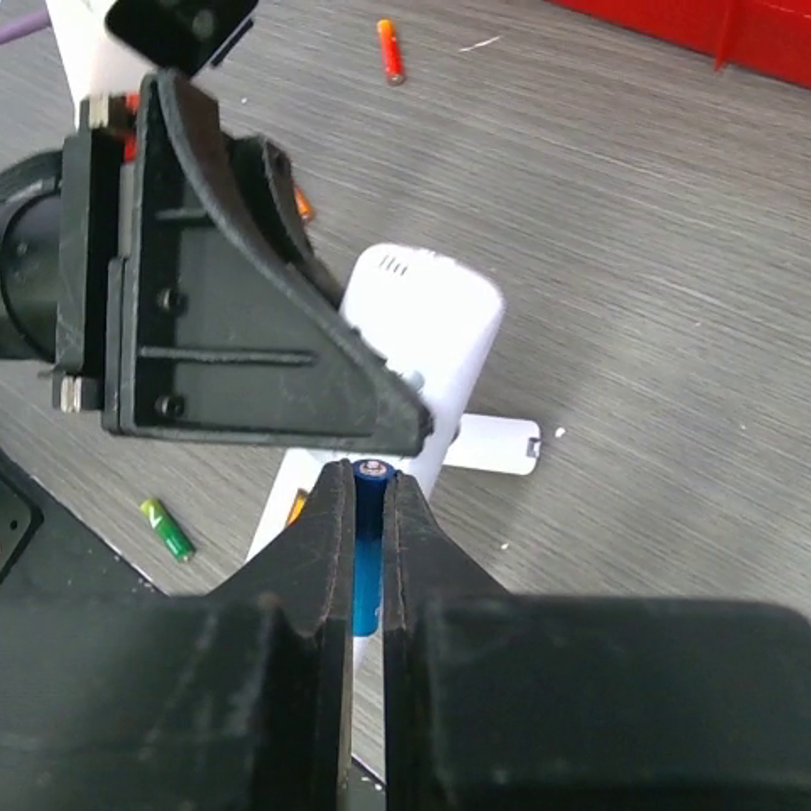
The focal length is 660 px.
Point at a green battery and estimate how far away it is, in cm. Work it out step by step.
Position in the image: (166, 529)
Edge pixels: (145, 499), (188, 558)
Span in pixels = √((188 - 145)² + (558 - 499)²) = 73 px
True span ≈ 4.4 cm
Depth = focal length · true span / span in pixels = 660 · 4.4 / 73 = 39.8 cm
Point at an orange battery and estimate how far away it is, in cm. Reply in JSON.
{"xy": [391, 51], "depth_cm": 39.8}
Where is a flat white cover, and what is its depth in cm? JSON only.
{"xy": [495, 443], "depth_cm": 32.8}
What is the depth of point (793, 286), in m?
0.306
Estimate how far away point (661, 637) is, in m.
0.033
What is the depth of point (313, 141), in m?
0.412
